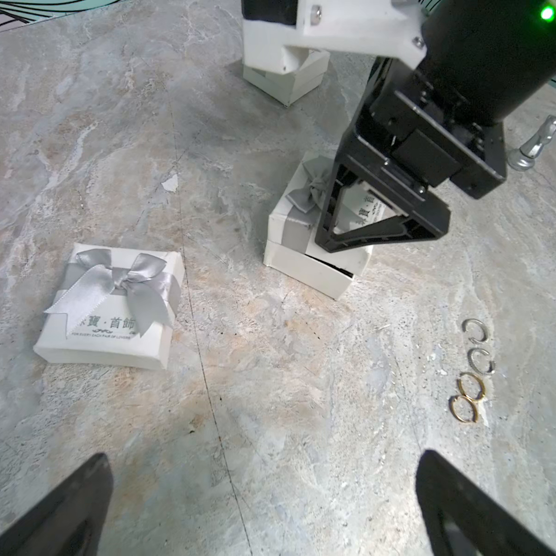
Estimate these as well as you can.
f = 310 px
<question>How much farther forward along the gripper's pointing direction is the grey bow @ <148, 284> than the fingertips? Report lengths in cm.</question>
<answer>12.2</answer>
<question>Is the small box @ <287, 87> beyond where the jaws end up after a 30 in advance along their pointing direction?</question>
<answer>No.</answer>
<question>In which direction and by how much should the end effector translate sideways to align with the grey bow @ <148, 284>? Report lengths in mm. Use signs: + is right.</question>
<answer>-77</answer>
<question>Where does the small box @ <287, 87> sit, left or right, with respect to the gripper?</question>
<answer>right</answer>
